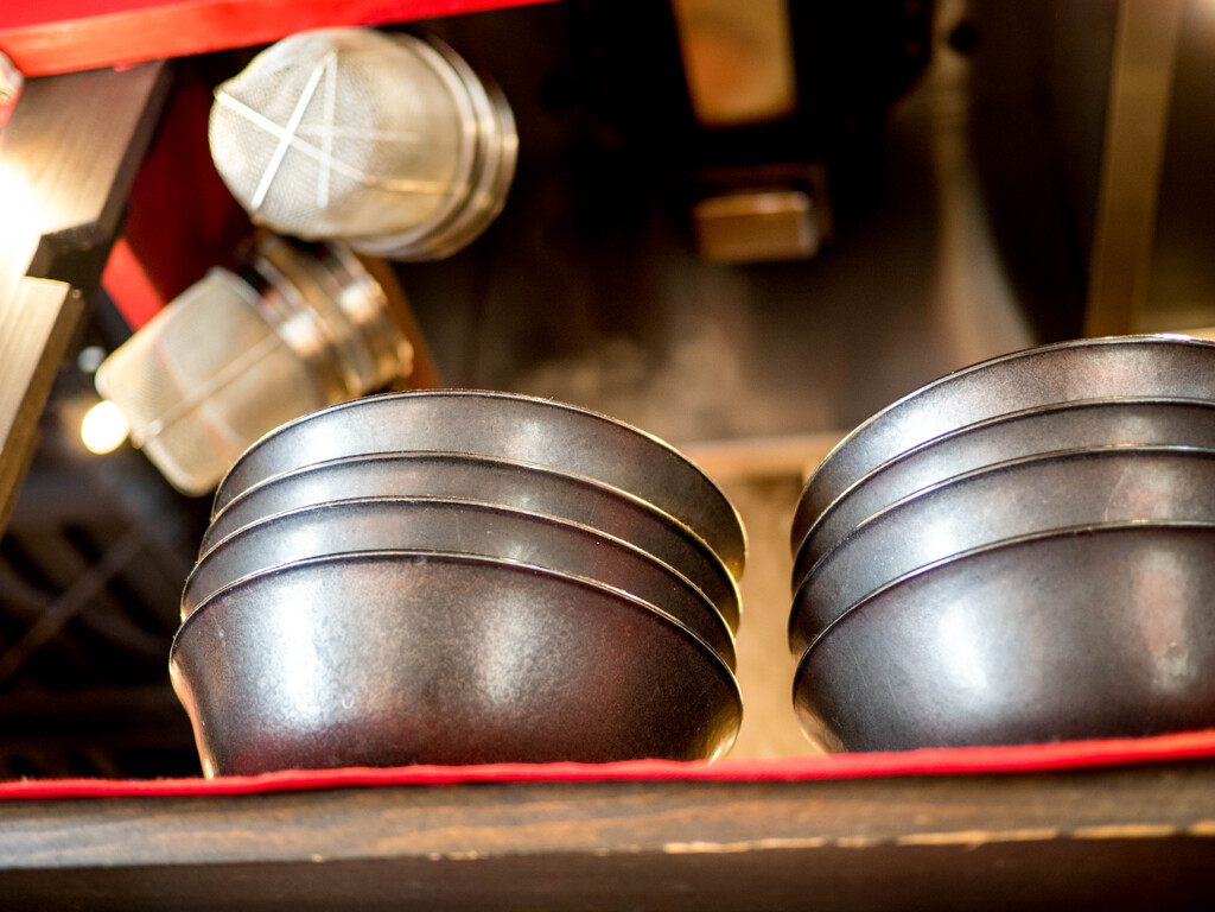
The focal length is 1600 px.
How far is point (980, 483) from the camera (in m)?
0.565
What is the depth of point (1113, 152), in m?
0.875
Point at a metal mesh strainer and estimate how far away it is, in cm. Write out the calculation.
Position in the image: (363, 141)
Opposite edges: (210, 116), (511, 165)
Span in pixels = √((511 − 210)² + (165 − 116)²) = 305 px
True span ≈ 14.9 cm
Distance from the camera = focal length × true span ÷ span in pixels = 1600 × 14.9 ÷ 305 = 78.2 cm
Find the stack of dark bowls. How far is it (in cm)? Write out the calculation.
Position in the image: (462, 591)
Opposite edges: (185, 601), (735, 581)
Span in pixels = √((735 − 185)² + (601 − 581)²) = 550 px
True span ≈ 20.2 cm
Distance from the camera = focal length × true span ÷ span in pixels = 1600 × 20.2 ÷ 550 = 58.8 cm
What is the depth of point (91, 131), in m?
0.775
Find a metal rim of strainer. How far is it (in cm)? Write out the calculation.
Position in the image: (479, 182)
Opposite edges: (428, 259), (500, 89)
Span in pixels = √((500 − 428)² + (259 − 89)²) = 185 px
True span ≈ 10.0 cm
Distance from the camera = focal length × true span ÷ span in pixels = 1600 × 10.0 ÷ 185 = 86.5 cm
